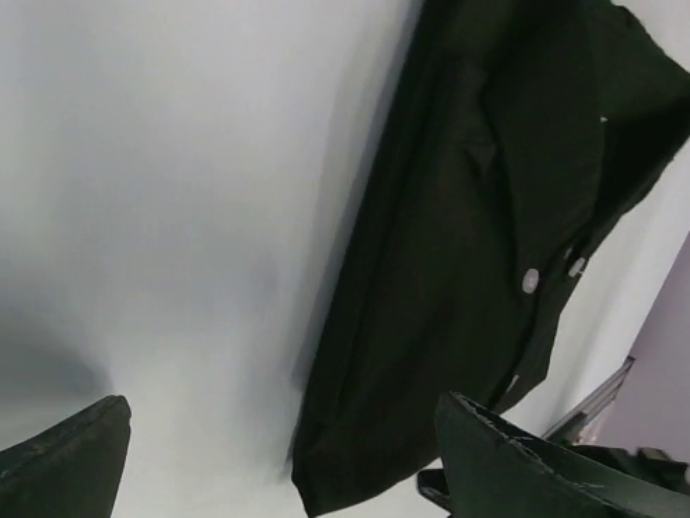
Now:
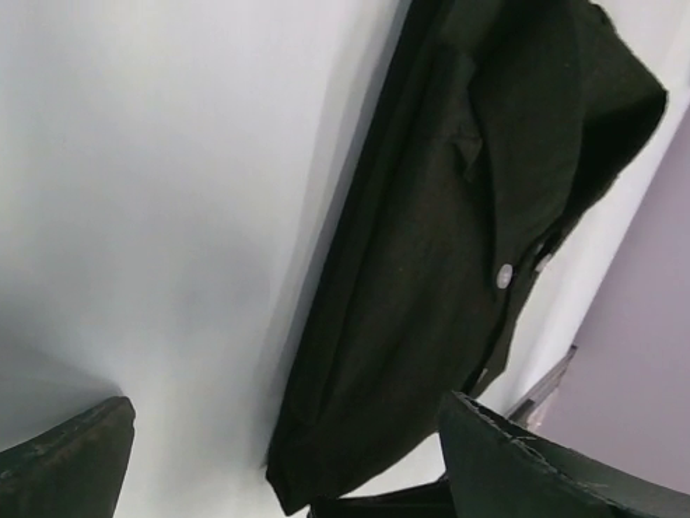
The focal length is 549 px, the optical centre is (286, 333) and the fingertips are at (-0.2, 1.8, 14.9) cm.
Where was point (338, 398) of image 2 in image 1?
[357, 400]
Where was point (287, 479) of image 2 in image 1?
[311, 481]
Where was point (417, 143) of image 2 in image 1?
[427, 149]
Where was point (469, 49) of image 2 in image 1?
[477, 57]
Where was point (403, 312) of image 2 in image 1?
[422, 316]
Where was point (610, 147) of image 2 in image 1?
[649, 149]
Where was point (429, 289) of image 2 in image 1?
[449, 293]
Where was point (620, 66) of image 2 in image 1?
[650, 67]
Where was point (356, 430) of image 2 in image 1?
[379, 432]
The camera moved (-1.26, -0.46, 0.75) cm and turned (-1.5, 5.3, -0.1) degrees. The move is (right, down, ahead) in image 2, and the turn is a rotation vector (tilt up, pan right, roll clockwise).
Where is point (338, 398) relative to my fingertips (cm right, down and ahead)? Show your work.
In image 1: (357, 400)
Lens distortion: small
Corrected for the turn = (357, 400) rotated by (1.5, -5.3, 0.1) degrees = (306, 385)
Disparity in x = 306 − 338 = -32 px
Pixels from centre = 306 − 286 = 20 px
Depth = (focal length × move right − pixels from centre × move ahead) ÷ disparity = (549 × (-1.26) − 20 × 0.75) ÷ (-32) = (-691.74 − 15) ÷ (-32) = -706.74 ÷ (-32) = 22.1 cm
Right of the camera = (x − centre x) × depth ÷ focal length = (338 − 286) × 22.1 ÷ 549 = 2.1 cm
Down from the camera = (y − centre y) × depth ÷ focal length = (398 − 333) × 22.1 ÷ 549 = 2.6 cm
Offset = (right, down, depth) − fingertips = (2.1, 2.6, 22.1) − (-0.2, 1.8, 14.9) = (2.3, 0.8, 7.2) cm
Between the fingers? no
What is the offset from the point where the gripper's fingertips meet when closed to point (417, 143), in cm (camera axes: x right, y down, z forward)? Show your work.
In image 1: (427, 149)
Lens distortion: small
Corrected for the turn = (427, 149) rotated by (1.5, -5.3, 0.1) degrees = (375, 137)
Disparity in x = 375 − 417 = -42 px
Pixels from centre = 375 − 286 = 89 px
Depth = (focal length × move right − pixels from centre × move ahead) ÷ disparity = (549 × (-1.26) − 89 × 0.75) ÷ (-42) = (-691.74 − 66.75) ÷ (-42) = -758.49 ÷ (-42) = 18.1 cm
Right of the camera = (x − centre x) × depth ÷ focal length = (417 − 286) × 18.1 ÷ 549 = 4.3 cm
Down from the camera = (y − centre y) × depth ÷ focal length = (143 − 333) × 18.1 ÷ 549 = -6.3 cm
Offset = (right, down, depth) − fingertips = (4.3, -6.3, 18.1) − (-0.2, 1.8, 14.9) = (4.5, -8.1, 3.2) cm
Between the fingers? no
